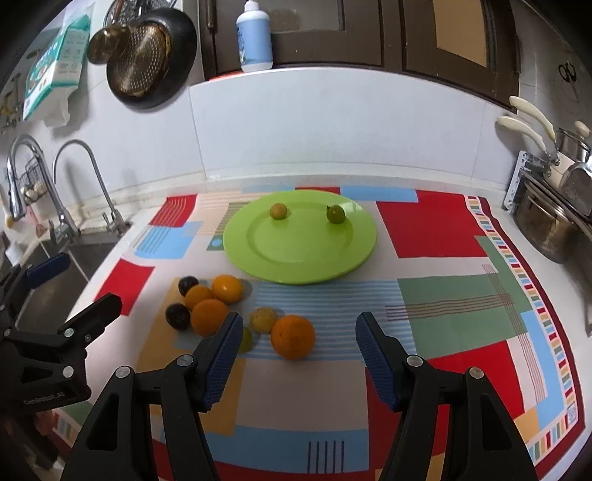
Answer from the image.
the surface at 114,254 range from camera: 13.1 inches.
the surface at 254,73 depth value: 11.6 inches.
the surface at 344,182 z distance from camera: 16.3 inches.
which farther the surface at 248,110 vs the surface at 118,187: The surface at 118,187.
the surface at 188,168 observed depth: 16.5 inches.
the surface at 236,161 range from camera: 16.2 inches.
3D dist the surface at 118,187 to the surface at 344,182: 22.3 inches.
